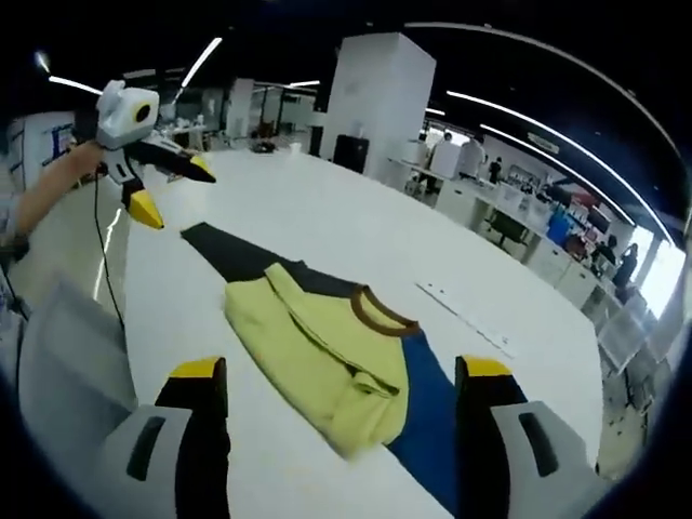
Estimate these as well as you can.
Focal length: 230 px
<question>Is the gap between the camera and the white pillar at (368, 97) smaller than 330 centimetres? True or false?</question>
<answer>true</answer>
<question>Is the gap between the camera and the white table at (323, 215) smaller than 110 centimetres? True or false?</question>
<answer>true</answer>
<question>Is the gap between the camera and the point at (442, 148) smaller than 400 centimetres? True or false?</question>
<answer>true</answer>
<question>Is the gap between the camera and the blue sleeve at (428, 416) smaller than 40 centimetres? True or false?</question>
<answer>true</answer>
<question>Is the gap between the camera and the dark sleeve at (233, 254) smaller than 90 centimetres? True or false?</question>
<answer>true</answer>
